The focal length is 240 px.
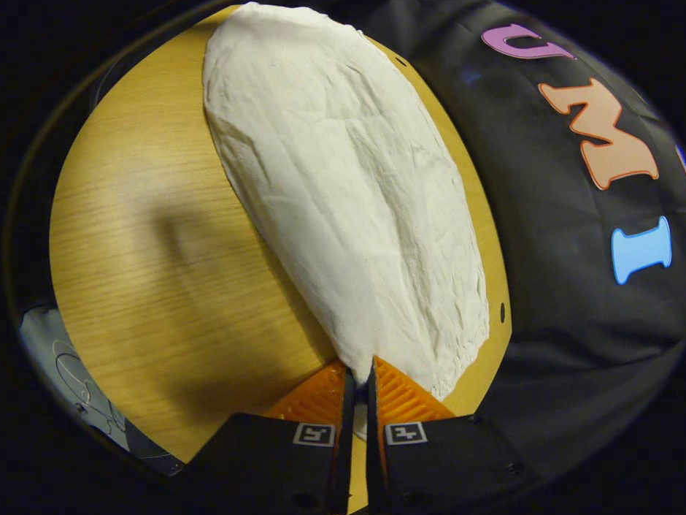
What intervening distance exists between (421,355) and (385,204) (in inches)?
5.53

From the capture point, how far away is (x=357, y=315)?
129 mm

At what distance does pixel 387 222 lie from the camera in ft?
0.55

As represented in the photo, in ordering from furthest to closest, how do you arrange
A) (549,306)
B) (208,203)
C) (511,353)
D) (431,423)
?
(511,353) > (549,306) > (208,203) > (431,423)

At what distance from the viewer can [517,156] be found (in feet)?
1.46

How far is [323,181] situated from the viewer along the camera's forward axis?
0.422ft

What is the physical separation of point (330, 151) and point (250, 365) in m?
0.15

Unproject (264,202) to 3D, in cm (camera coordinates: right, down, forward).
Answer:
(-3.9, -3.0, 10.8)

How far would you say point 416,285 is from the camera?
0.595 ft

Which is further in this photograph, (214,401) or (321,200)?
(321,200)

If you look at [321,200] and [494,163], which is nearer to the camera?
[321,200]

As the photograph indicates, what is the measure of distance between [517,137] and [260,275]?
707 mm

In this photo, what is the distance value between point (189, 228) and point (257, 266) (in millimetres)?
39

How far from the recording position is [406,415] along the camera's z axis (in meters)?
0.07

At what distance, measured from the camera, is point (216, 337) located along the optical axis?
0.09 metres

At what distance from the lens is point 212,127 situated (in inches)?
3.66

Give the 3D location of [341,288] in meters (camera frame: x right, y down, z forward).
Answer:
(-0.001, 0.019, 0.125)

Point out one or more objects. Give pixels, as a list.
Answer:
- wooden table (145, 285)
